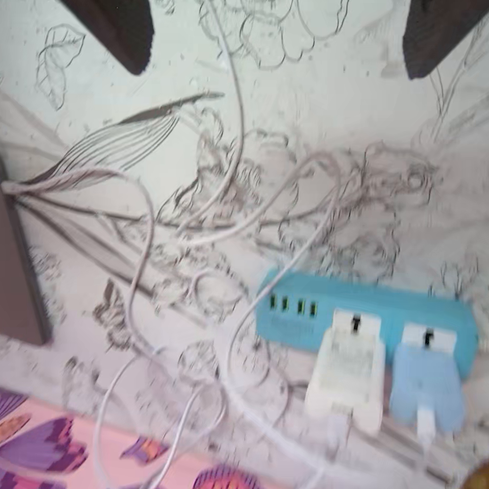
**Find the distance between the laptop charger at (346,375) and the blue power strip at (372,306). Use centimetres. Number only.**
5.0

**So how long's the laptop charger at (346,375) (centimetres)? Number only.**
6.8

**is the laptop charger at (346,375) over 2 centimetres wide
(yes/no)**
yes

